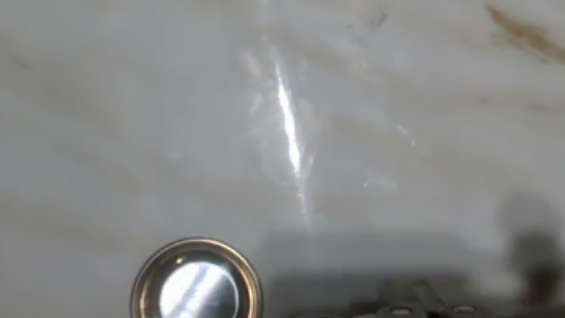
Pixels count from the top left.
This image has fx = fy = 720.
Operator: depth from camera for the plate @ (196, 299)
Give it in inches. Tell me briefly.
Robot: Looks like 13.6 in.
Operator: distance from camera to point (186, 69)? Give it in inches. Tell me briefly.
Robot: Maybe 13.9 in.
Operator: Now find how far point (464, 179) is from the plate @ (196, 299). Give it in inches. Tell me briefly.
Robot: approx 5.6 in
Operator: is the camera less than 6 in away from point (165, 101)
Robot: No.
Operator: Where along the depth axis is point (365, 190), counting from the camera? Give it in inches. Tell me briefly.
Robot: It's roughly 13.8 in from the lens.
